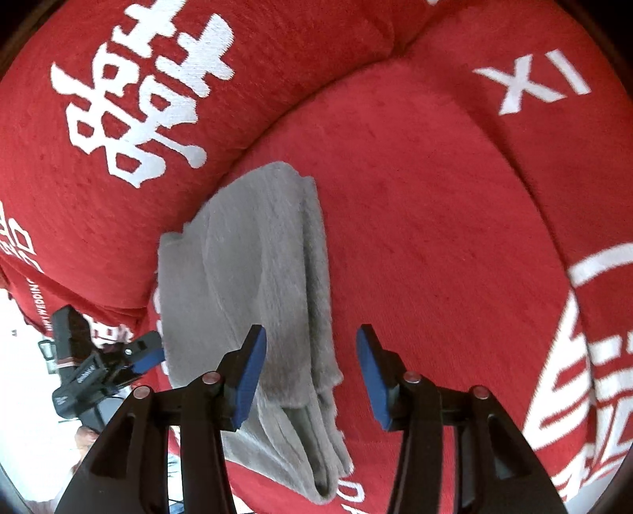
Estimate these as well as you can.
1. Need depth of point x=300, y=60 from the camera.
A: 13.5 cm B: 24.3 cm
A
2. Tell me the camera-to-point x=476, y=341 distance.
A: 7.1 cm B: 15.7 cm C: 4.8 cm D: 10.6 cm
D
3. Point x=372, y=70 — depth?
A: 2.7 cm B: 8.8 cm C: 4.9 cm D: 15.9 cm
D
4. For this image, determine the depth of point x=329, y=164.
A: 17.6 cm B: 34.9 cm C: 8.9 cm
A
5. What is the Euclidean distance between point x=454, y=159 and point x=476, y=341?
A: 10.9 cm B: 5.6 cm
A
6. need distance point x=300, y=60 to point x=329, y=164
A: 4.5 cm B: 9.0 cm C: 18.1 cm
B
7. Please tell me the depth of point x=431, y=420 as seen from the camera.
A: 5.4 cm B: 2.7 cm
A
